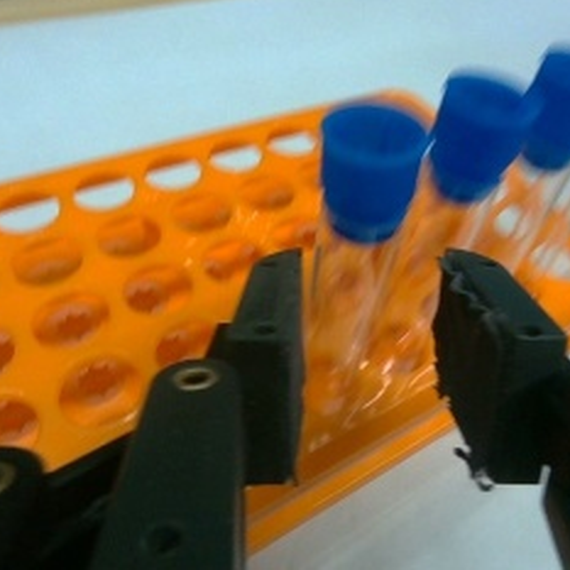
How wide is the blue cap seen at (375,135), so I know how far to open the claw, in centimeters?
Approx. 1.3 centimeters
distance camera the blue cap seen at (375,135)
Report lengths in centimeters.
Approx. 7.3 centimeters
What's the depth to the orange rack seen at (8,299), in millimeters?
Approx. 136 millimeters
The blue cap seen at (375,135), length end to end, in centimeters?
Approx. 2.1 centimeters
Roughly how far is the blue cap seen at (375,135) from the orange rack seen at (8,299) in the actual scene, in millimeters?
Approx. 111 millimeters
